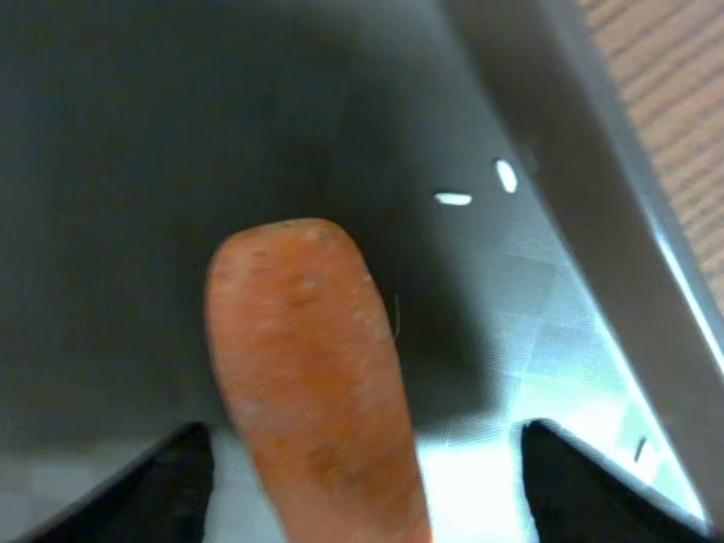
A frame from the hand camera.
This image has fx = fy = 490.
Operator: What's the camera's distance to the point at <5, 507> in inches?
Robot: 4.3
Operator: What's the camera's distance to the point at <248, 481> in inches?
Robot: 4.3
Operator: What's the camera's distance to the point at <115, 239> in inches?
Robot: 3.9
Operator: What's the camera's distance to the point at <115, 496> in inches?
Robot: 2.5
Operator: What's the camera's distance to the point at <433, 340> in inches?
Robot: 4.1
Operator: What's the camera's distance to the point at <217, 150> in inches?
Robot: 3.8
